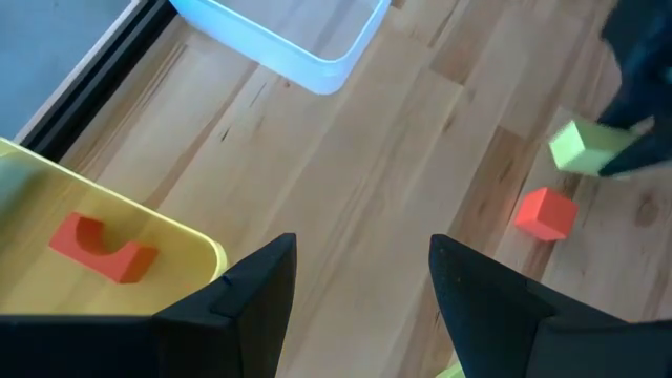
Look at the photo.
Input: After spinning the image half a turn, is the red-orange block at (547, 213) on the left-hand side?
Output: Yes
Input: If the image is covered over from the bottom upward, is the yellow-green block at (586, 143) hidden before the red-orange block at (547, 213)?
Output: No
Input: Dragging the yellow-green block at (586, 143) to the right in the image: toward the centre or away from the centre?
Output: Away from the centre
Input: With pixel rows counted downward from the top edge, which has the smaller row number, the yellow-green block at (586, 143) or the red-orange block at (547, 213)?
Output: The yellow-green block
